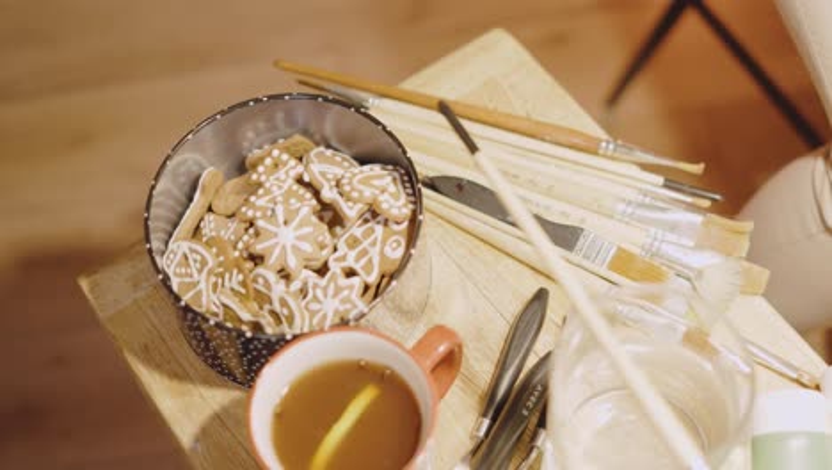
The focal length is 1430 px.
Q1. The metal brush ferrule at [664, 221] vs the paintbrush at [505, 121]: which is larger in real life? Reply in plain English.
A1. It's the paintbrush.

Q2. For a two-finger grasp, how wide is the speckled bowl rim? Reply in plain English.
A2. Just about 162 mm.

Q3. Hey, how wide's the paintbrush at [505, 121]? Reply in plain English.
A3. Close to 10 mm.

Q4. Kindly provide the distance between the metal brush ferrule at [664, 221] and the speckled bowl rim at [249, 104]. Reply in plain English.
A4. That's roughly 273 mm.

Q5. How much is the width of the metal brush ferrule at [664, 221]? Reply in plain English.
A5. Looks like 20 mm.

